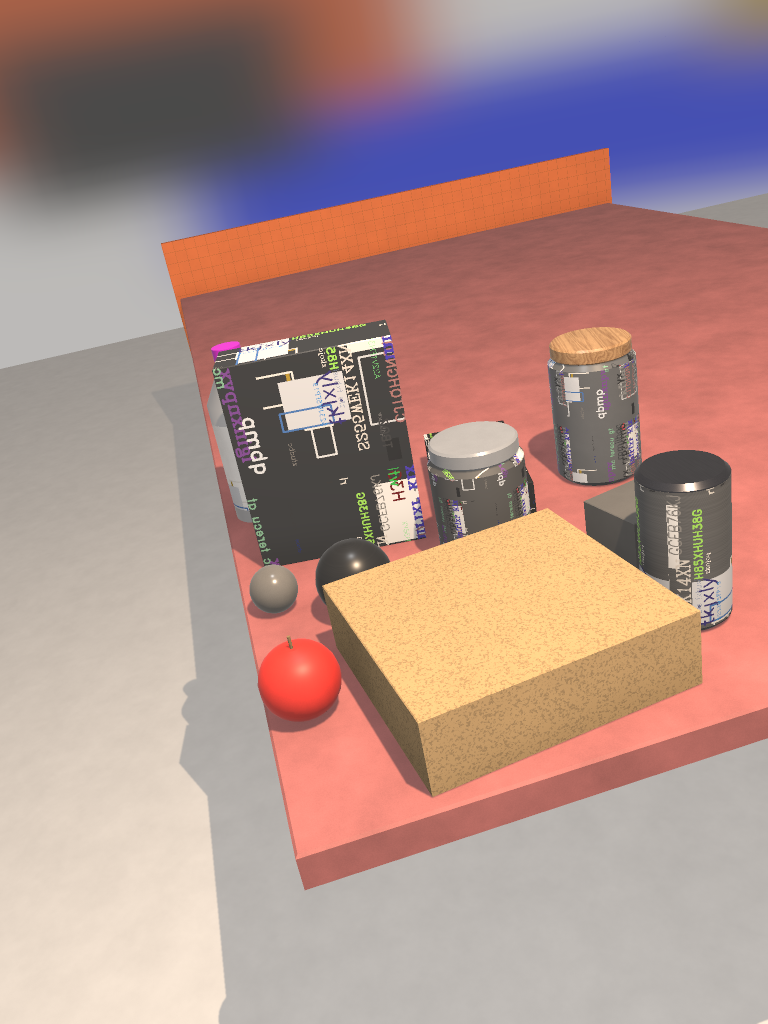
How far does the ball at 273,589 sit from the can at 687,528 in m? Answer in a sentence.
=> The distance is about 0.343 metres.
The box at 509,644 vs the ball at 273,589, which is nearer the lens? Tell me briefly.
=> Looks like the box.
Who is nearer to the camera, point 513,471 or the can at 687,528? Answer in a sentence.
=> The can at 687,528 is closer to the camera.
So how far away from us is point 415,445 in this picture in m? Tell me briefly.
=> 1.093 metres.
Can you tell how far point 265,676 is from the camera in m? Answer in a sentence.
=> It's roughly 0.627 metres from the lens.
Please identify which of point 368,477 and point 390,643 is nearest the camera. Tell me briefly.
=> Point 390,643, I think.
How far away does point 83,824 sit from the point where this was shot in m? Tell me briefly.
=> Roughly 1.528 metres from the viewpoint.
